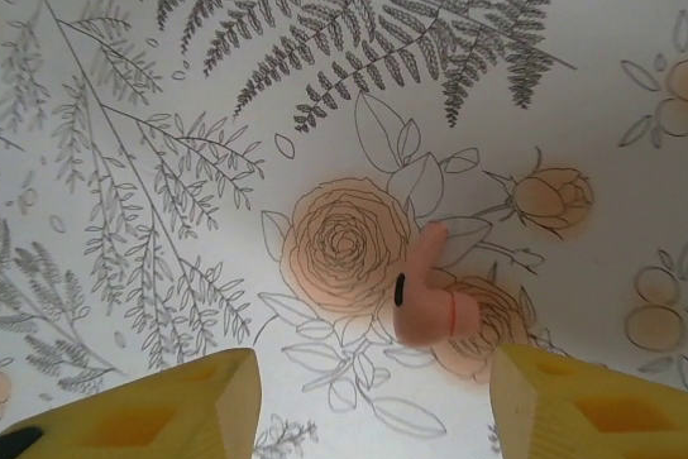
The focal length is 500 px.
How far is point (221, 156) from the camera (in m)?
0.156
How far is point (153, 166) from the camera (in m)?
0.163
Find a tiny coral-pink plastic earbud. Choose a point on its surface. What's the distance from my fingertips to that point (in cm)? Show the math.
Where the fingertips would meet: at (375, 368), depth ≈ 9.3 cm
Tiny coral-pink plastic earbud: at (431, 316), depth ≈ 12.3 cm
Ahead = object depth − fingertip depth = 12.3 − 9.3 = 3.0 cm
Right of the fingertips ≈ 1.4 cm
Down from the fingertips ≈ -0.2 cm
Distance = √(ahead² + right² + down²) = √(3.0² + 1.4² + (-0.2)²) = 3.3 cm
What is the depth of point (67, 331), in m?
0.166
